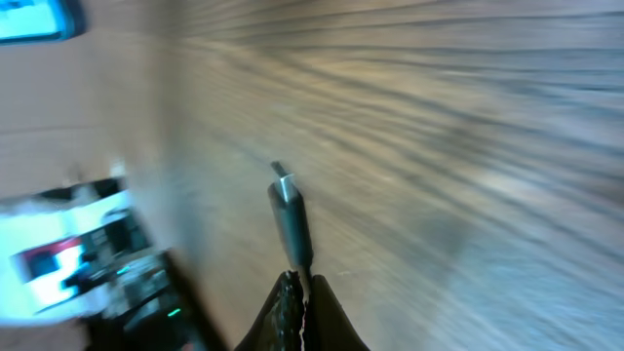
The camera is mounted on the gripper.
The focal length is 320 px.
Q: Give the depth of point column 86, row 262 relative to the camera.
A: Its depth is about 2.248 metres.
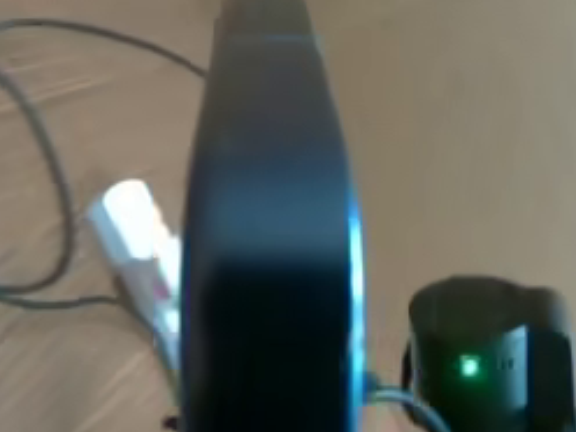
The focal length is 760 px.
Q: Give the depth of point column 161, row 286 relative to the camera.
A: Its depth is about 0.570 metres.
